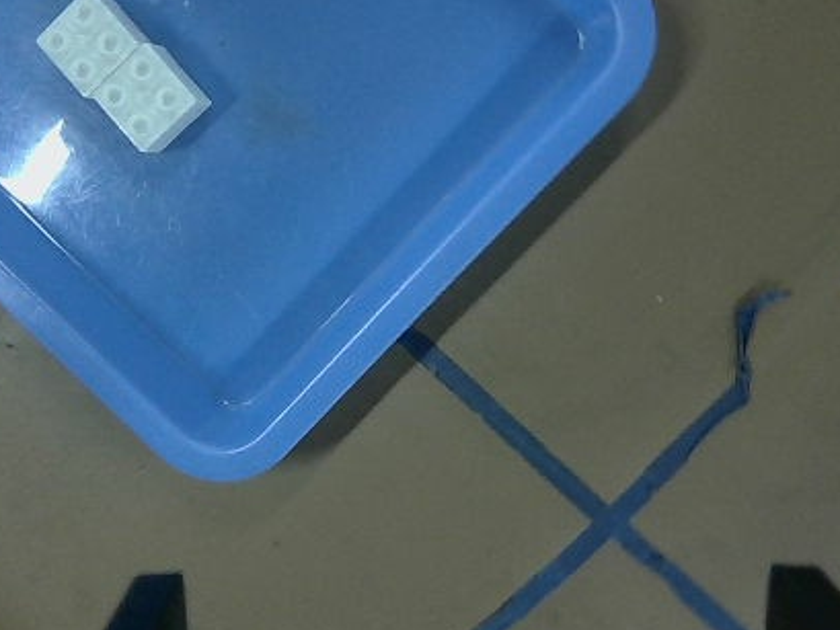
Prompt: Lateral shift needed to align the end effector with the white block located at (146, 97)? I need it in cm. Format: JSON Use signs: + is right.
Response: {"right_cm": -11.5}

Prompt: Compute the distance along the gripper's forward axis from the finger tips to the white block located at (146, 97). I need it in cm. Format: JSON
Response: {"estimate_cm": 23.7}

